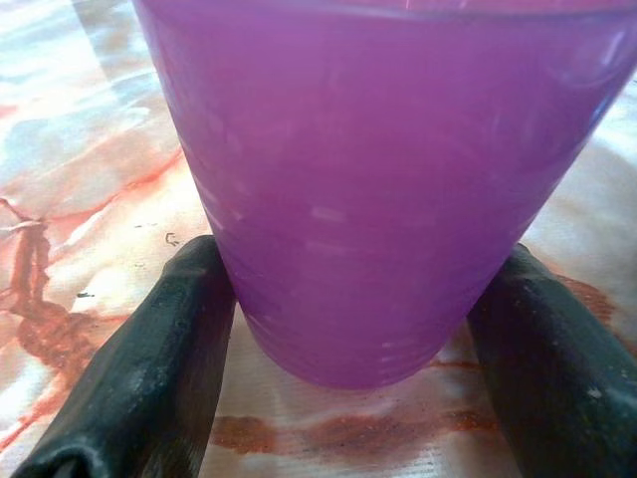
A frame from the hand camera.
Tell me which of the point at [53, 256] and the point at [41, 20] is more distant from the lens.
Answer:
the point at [41, 20]
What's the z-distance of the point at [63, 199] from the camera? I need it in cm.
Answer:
16.1 cm
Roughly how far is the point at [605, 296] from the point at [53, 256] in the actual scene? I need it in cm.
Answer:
16.9 cm
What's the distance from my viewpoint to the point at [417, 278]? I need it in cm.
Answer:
6.1 cm
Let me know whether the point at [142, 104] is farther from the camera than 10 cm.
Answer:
yes
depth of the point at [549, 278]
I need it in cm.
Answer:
7.1 cm
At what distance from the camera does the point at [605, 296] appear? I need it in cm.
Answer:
10.8 cm
